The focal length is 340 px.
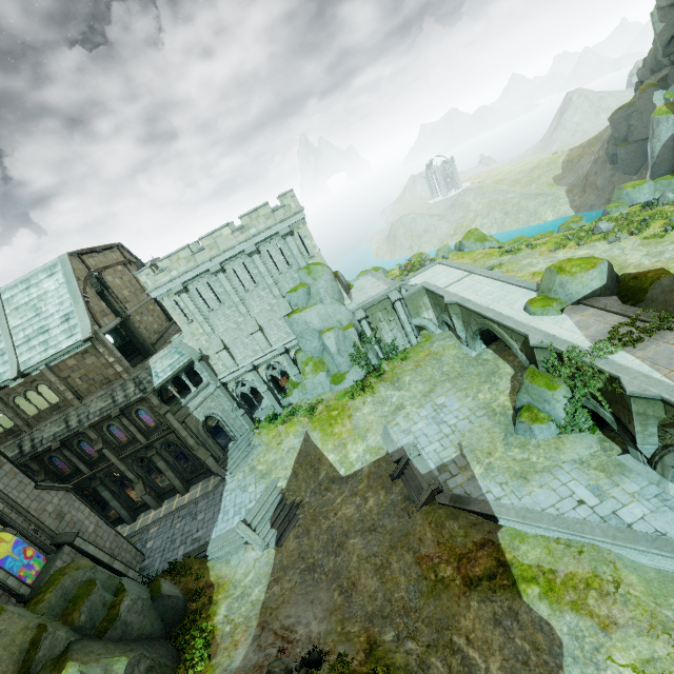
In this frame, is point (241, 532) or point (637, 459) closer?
point (637, 459)

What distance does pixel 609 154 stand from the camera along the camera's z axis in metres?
55.2

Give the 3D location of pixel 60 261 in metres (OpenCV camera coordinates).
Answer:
(-21.25, -5.79, 25.91)

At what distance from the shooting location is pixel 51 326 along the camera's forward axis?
2491 cm

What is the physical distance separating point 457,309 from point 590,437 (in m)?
11.9

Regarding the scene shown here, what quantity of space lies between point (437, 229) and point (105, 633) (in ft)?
269

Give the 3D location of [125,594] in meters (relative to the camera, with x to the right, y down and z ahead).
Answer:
(-10.68, 13.02, 17.05)

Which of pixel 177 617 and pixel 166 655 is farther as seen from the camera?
pixel 177 617

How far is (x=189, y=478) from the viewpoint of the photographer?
28500mm

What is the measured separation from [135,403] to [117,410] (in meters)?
1.26

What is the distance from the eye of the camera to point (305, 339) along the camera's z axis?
96.0ft

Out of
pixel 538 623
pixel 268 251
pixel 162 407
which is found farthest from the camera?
pixel 268 251

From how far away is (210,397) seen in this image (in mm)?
29484

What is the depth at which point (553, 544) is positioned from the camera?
1471 centimetres

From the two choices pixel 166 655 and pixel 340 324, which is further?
pixel 340 324

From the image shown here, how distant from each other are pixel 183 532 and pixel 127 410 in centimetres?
1006

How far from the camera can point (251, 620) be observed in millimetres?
17531

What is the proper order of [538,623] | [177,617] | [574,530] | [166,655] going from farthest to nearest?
1. [177,617]
2. [166,655]
3. [574,530]
4. [538,623]

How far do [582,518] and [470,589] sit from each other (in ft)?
18.9

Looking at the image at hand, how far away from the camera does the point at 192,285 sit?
1080 inches

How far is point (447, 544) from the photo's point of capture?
16.8 metres

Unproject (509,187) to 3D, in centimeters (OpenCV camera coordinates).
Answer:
(3842, -3325, 7519)

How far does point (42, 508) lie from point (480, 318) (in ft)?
97.3
